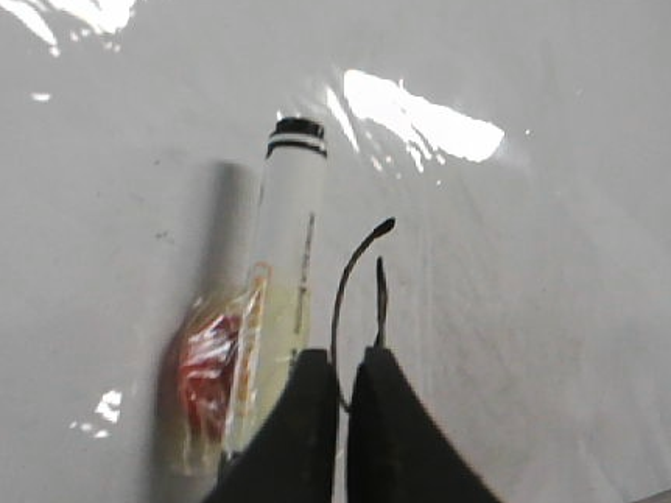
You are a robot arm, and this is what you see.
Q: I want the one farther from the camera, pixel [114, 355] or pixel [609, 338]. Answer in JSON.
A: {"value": "pixel [609, 338]"}
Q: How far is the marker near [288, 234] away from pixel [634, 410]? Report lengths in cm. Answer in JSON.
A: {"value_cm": 29.3}
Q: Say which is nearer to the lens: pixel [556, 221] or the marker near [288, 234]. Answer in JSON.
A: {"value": "marker near [288, 234]"}
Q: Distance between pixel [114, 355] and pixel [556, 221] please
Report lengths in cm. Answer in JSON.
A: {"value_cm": 24.0}
